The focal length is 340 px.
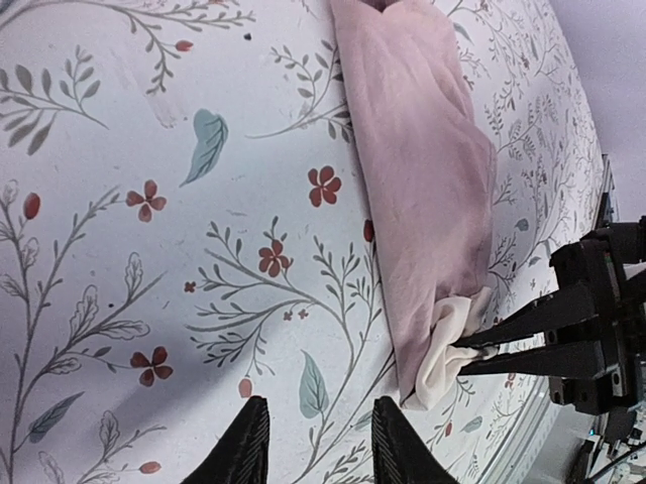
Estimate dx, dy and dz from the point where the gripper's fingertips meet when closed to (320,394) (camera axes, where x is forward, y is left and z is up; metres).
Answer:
(0.043, 0.000, -0.015)

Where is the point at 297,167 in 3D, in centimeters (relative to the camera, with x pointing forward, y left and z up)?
(13.0, 0.9, 2.7)

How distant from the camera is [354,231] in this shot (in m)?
0.145

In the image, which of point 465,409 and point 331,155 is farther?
point 465,409

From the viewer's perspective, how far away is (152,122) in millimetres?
100

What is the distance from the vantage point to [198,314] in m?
0.110

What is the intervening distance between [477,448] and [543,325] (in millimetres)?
144

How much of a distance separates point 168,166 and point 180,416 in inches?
3.42

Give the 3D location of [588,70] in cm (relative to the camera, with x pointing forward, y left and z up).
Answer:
(40.7, -45.0, 28.0)

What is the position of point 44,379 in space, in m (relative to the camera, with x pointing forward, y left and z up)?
(0.079, 0.088, -0.046)

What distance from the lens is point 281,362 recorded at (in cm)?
12.6

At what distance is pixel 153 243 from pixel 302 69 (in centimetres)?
9.0

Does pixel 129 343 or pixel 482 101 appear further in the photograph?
pixel 482 101

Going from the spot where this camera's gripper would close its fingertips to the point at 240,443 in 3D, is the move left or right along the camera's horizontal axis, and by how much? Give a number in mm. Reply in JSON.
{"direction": "left", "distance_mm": 18}

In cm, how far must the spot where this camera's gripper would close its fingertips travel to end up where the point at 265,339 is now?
3.8

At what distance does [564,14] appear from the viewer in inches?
14.66

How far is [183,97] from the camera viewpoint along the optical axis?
0.347ft

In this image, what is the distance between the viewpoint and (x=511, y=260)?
0.741ft

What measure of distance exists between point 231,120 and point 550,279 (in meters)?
0.311

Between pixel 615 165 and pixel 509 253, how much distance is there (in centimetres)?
54.3

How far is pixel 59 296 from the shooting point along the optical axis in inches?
3.32

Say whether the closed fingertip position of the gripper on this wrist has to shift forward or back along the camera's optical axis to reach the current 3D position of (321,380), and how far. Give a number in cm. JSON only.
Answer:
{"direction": "forward", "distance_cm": 4.3}

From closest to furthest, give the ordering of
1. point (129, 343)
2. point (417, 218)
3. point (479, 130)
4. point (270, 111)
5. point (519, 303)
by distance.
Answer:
point (129, 343)
point (270, 111)
point (417, 218)
point (479, 130)
point (519, 303)

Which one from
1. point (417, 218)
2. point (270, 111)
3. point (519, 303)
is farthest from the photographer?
point (519, 303)

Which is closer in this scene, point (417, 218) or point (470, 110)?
point (417, 218)

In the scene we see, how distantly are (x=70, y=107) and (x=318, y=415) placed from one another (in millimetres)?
152

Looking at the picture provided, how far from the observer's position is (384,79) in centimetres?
14.9
